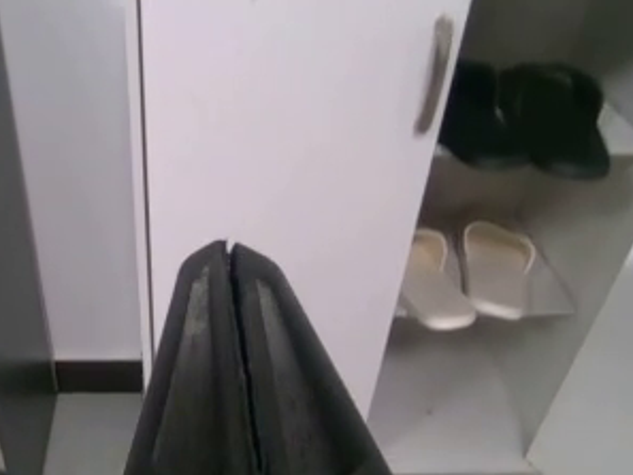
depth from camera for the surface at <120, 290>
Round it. 95 cm
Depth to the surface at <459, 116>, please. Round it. 69 cm
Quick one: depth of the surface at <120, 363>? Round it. 102 cm
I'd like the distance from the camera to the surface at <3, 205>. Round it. 71 cm
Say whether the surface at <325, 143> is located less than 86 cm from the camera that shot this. Yes
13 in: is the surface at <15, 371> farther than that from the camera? Yes
